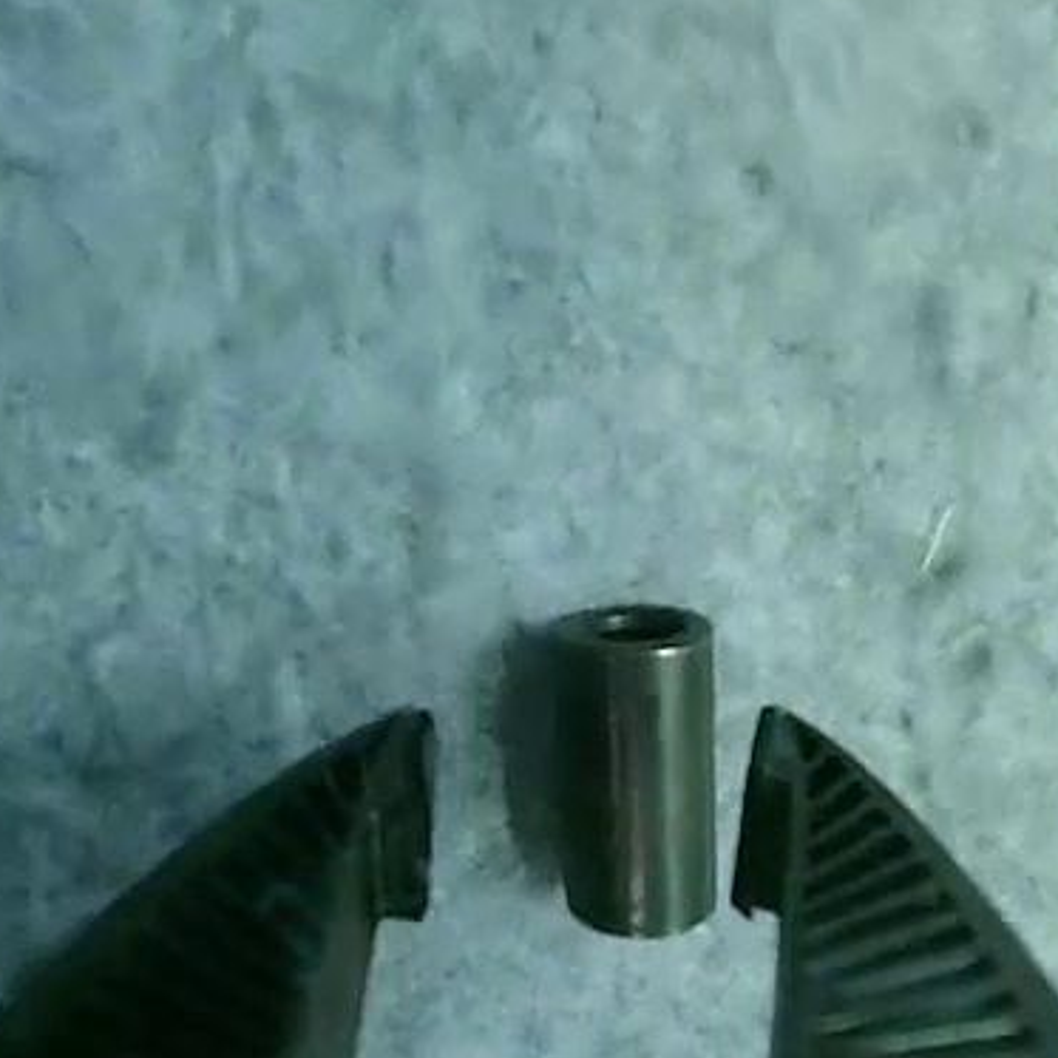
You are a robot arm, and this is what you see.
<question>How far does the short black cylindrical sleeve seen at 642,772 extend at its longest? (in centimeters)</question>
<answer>3.8 cm</answer>
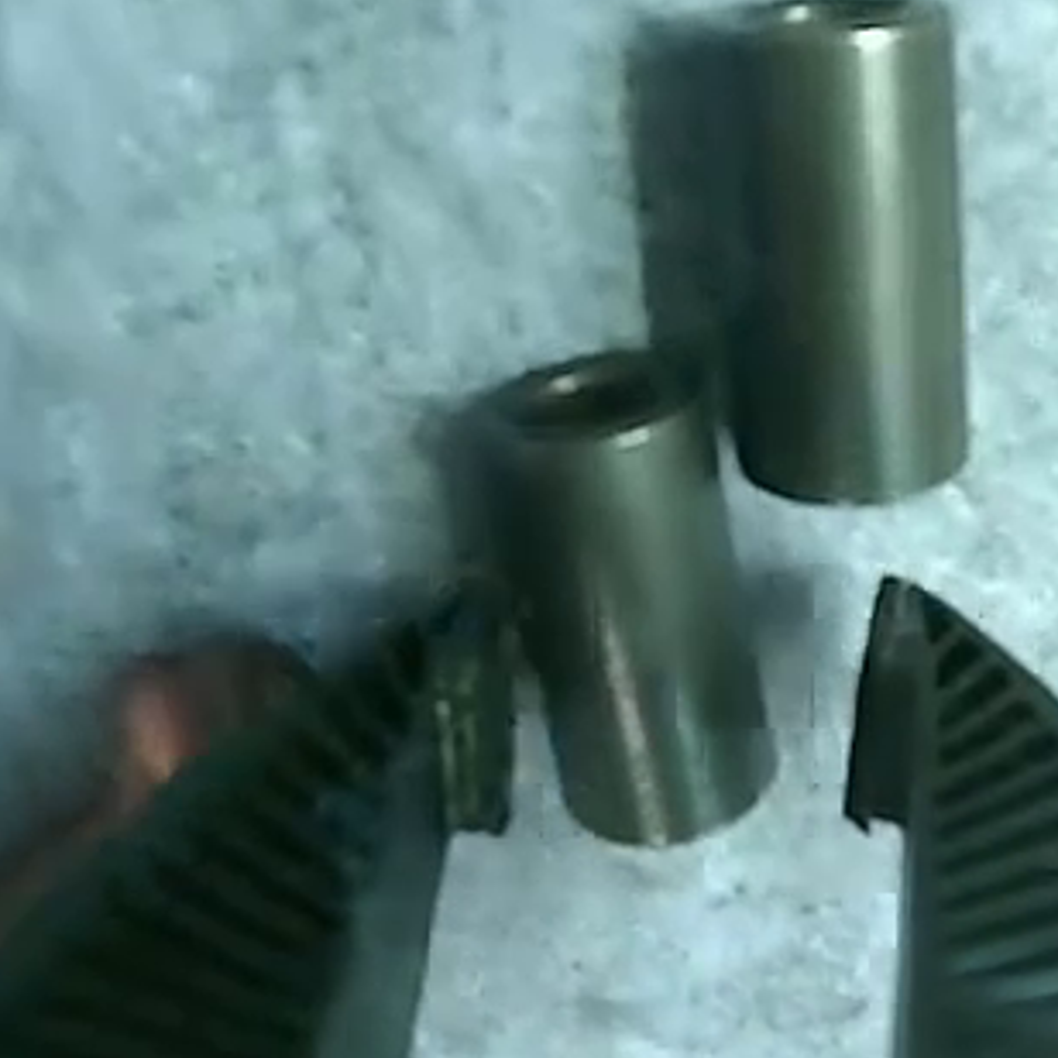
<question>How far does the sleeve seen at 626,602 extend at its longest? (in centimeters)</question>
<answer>3.8 cm</answer>
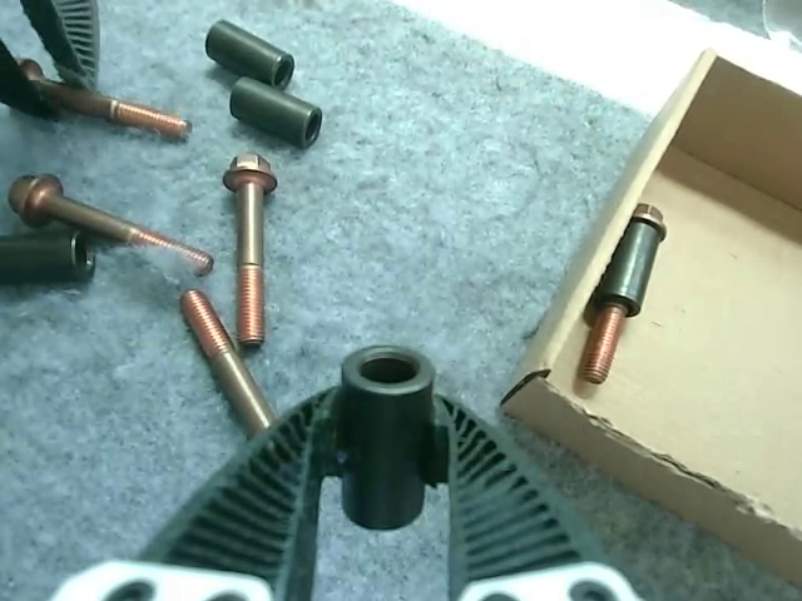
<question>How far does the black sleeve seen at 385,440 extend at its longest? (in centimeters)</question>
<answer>3.8 cm</answer>
